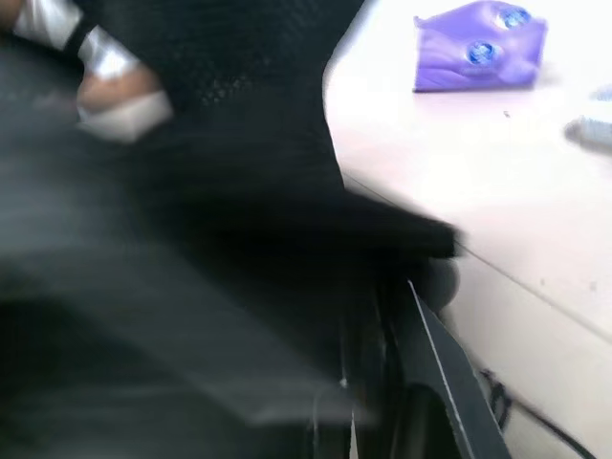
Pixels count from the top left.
The point at (491, 49) or the point at (21, 134), which one's closer? Answer in a sentence. -> From the camera's viewpoint, the closer of the point at (21, 134) and the point at (491, 49) is the point at (21, 134).
The point at (121, 98) or the point at (438, 338), which one's closer? Answer in a sentence. -> From the camera's viewpoint, the closer of the point at (438, 338) and the point at (121, 98) is the point at (438, 338).
The point at (440, 86) or the point at (72, 16), which one's closer? Answer in a sentence. -> From the camera's viewpoint, the closer of the point at (72, 16) and the point at (440, 86) is the point at (72, 16).
Depth to the point at (117, 111), please. Answer in a sentence. -> The depth of the point at (117, 111) is 8.4 centimetres.
Find the real distance, not the image one, between the point at (21, 134) and the point at (440, 86). Answer in a sentence. -> The distance of the point at (21, 134) from the point at (440, 86) is about 35.4 centimetres.
